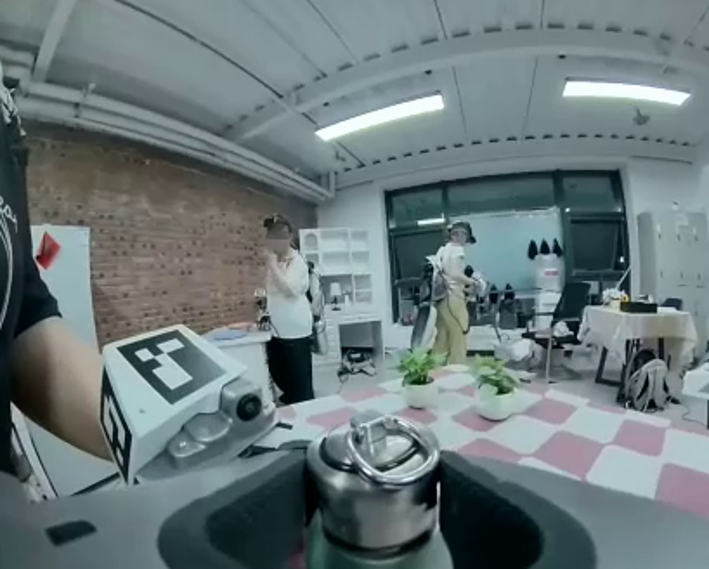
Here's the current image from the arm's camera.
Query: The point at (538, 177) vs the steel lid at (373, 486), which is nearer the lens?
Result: The steel lid at (373, 486).
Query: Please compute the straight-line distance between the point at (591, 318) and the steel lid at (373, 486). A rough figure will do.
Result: 2.7 metres.
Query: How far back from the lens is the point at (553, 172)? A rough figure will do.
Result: 3.0 metres.
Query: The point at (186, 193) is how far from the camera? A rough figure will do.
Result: 2.3 metres.
